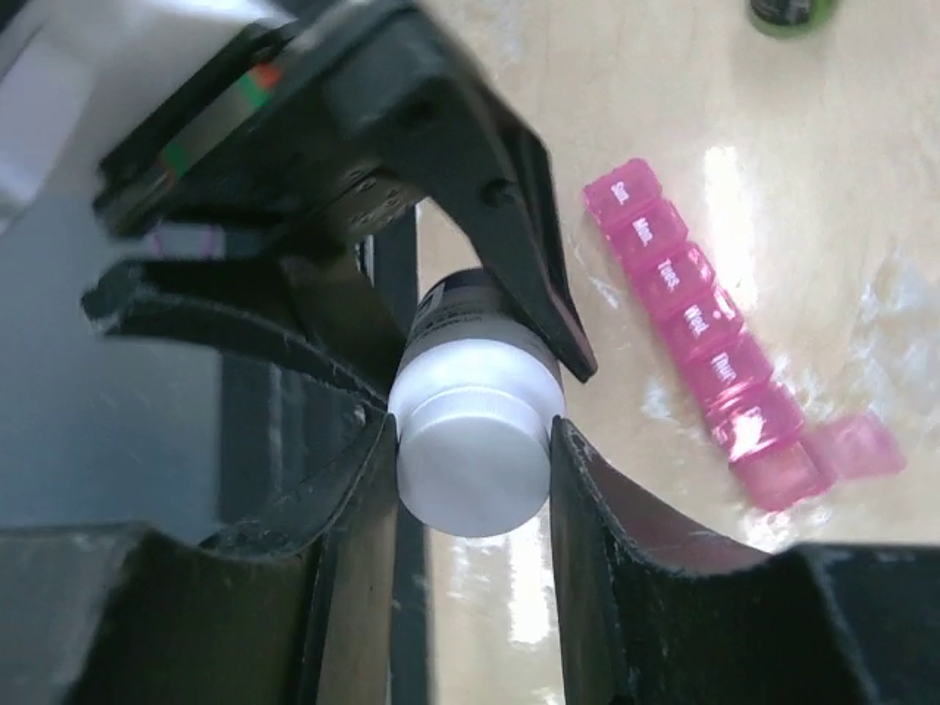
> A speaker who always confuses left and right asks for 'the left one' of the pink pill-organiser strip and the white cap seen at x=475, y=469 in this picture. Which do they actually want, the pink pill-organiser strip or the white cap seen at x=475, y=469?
The pink pill-organiser strip.
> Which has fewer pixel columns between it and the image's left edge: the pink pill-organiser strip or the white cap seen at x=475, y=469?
The white cap.
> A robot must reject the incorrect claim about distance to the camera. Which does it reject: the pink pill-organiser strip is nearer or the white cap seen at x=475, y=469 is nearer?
The pink pill-organiser strip is nearer.
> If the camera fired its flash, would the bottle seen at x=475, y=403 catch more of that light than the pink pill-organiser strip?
Yes.
